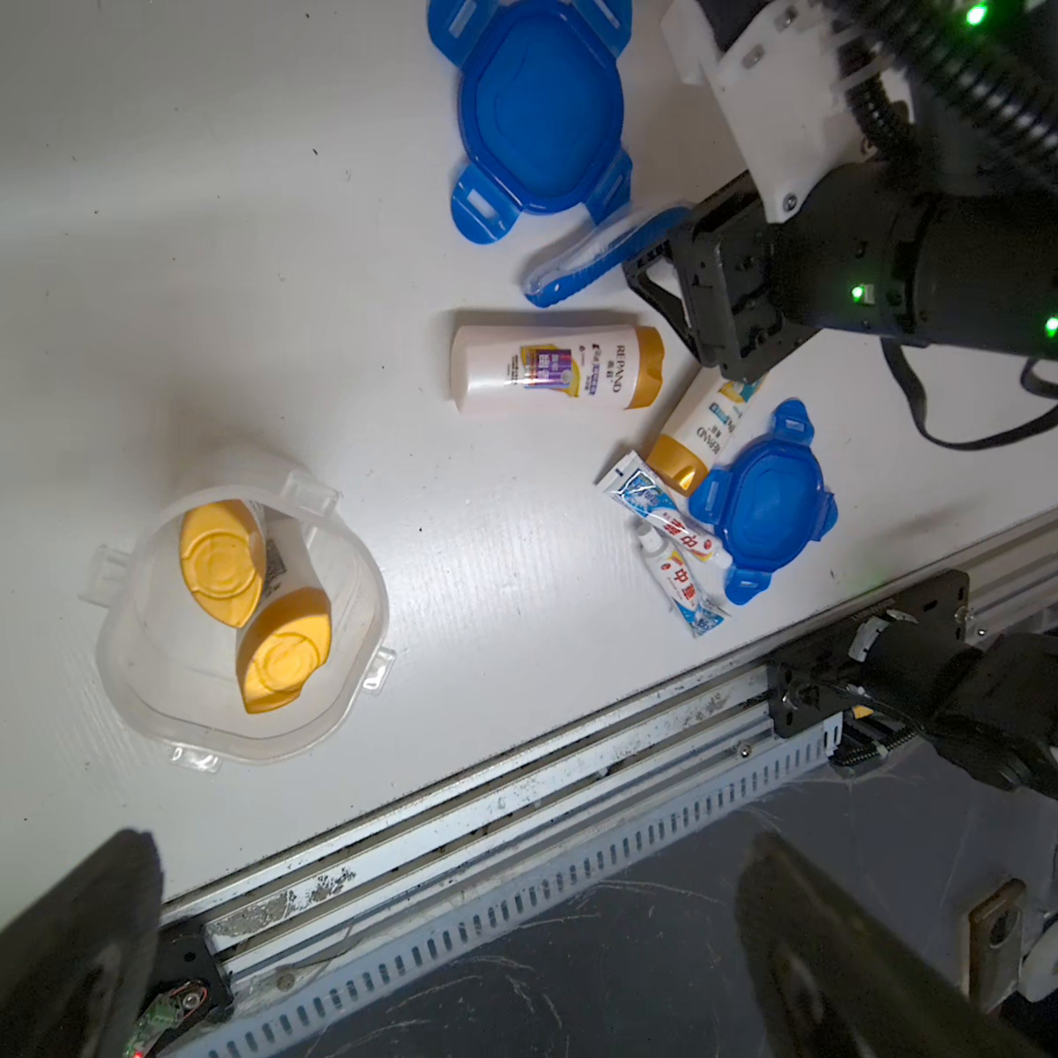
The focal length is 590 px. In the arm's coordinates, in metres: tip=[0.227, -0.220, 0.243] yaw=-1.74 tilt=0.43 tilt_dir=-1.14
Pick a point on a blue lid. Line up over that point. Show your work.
Blue lid: at (536, 53)
Going straight down, the gripper lands at: (329, 615)
Gap right in the image ≈ 0.125 m
Gap up in the image ≈ 0.212 m
Image right, in the arm's axes = (cos(yaw), sin(yaw)) = (cos(-1.74), sin(-1.74)) = (-0.168, -0.986)
Image up, in the arm's axes = (-sin(yaw), cos(yaw)) = (0.986, -0.168)
Move = gap right × image right + gap up × image up = 0.125 × (-0.168, -0.986) + 0.212 × (0.986, -0.168) = (0.188, -0.159) m
Target = tip + move = (0.227, -0.220) + (0.188, -0.159) = (0.415, -0.379) m
Length of the move = √(0.188² + (-0.159)²) = 0.246 m
Lined up already (within 0.02 m)? 0.246 ≥ 0.02, so no
